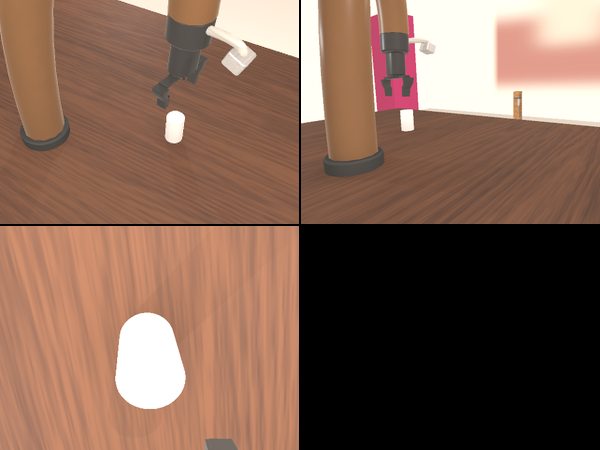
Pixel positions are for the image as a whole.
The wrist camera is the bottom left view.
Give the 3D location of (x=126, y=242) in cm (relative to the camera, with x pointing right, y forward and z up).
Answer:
(-1.3, 19.8, 5.3)

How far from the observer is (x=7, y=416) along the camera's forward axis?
0.774 feet

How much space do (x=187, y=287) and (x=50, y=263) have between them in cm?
8.0

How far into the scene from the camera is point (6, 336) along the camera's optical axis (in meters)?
0.215

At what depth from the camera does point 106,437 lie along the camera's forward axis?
0.803 feet

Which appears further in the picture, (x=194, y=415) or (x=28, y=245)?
(x=194, y=415)

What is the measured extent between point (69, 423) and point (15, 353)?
6.0 cm

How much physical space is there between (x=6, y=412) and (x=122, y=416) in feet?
0.254

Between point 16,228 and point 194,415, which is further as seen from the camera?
point 194,415

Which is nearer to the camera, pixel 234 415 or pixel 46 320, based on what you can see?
pixel 46 320

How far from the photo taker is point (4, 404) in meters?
0.232

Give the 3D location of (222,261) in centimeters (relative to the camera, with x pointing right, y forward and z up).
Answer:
(4.1, 20.4, 4.3)

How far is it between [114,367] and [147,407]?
56mm

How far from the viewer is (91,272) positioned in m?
0.203

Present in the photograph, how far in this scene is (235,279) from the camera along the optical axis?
0.682ft

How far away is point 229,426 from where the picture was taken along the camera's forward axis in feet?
0.805

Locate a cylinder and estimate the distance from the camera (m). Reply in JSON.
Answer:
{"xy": [149, 362], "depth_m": 0.167}

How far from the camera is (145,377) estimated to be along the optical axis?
17.0 centimetres
